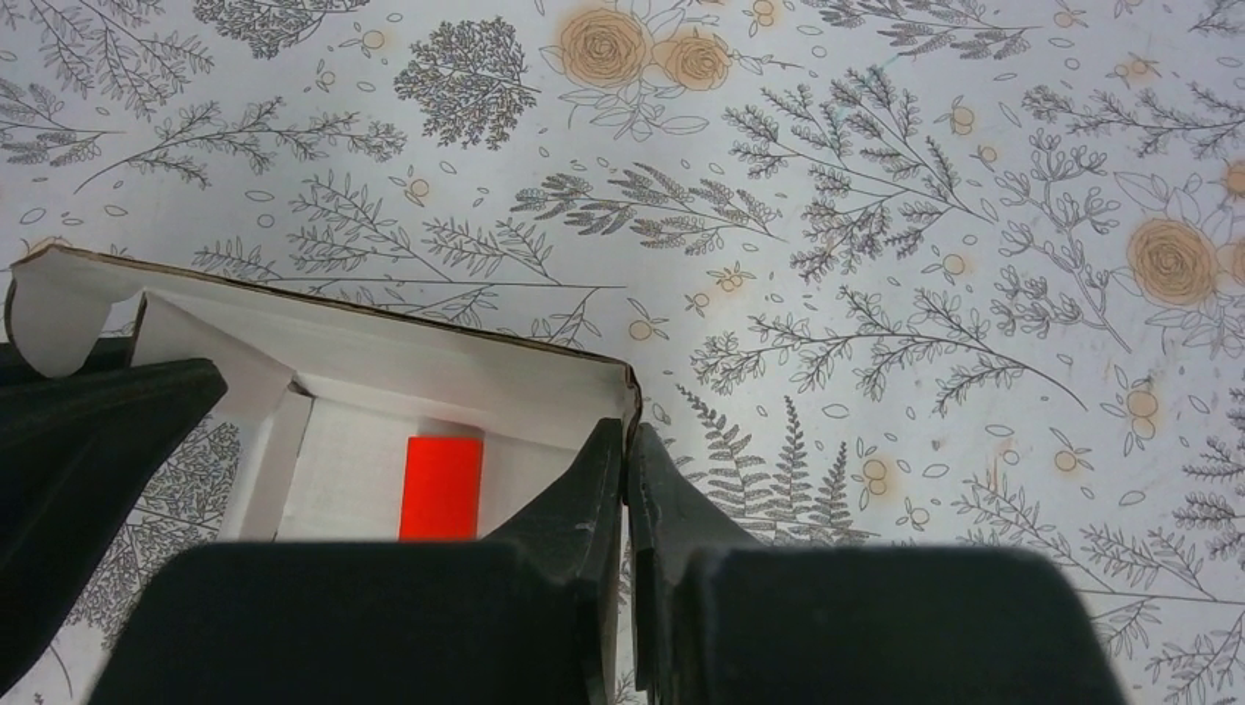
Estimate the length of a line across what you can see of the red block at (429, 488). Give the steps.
Physical size ≈ 2.7 cm
Edges: (403, 486), (479, 492)
Size in the image = √((479 - 403)² + (492 - 486)²) = 76 px
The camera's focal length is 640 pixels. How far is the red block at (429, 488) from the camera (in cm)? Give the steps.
Distance = focal length · physical size / size in the image = 640 · 2.7 / 76 = 22.7 cm
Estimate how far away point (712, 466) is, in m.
0.244
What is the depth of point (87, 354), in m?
0.137
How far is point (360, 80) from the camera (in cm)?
26.7
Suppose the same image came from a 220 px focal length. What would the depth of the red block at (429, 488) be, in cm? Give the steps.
Distance = focal length · physical size / size in the image = 220 · 2.7 / 76 = 7.8 cm
